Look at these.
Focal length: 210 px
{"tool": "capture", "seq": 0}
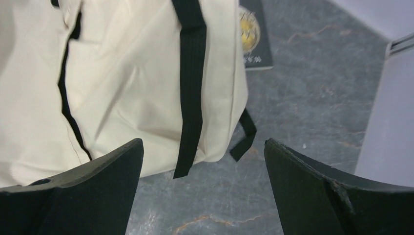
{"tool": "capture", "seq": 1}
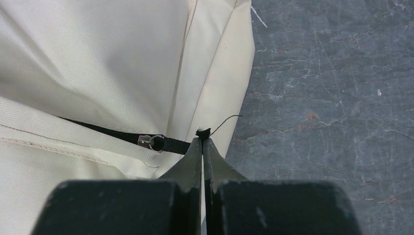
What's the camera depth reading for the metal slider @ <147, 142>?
0.147 m
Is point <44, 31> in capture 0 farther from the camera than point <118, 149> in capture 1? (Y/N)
Y
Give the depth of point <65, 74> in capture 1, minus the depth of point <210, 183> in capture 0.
-0.276 m
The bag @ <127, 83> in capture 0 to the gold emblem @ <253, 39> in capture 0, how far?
0.321 m
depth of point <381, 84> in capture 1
0.317 m
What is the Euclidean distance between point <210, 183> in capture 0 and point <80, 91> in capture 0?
0.278 m
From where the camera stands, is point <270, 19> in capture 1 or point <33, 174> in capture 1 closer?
point <33, 174> in capture 1
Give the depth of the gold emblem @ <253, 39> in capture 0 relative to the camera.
0.447 m
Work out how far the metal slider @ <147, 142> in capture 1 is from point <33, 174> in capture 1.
0.080 m
